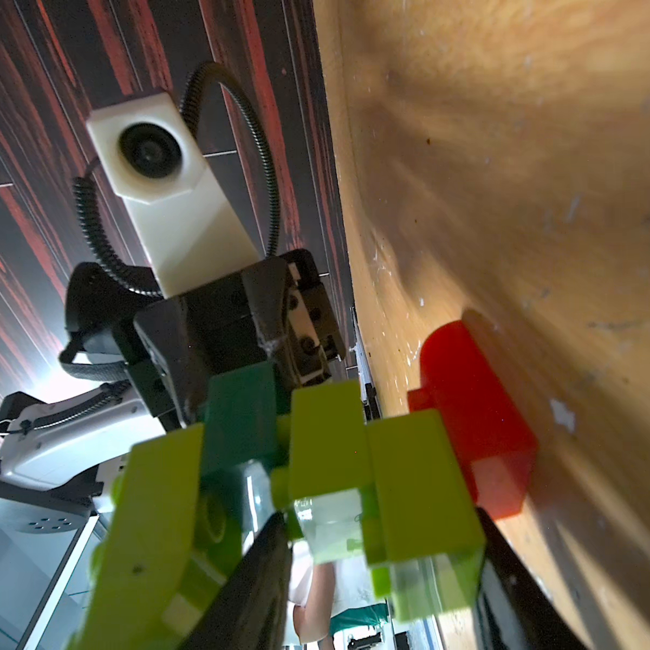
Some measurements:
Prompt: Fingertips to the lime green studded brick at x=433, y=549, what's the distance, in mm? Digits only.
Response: 33

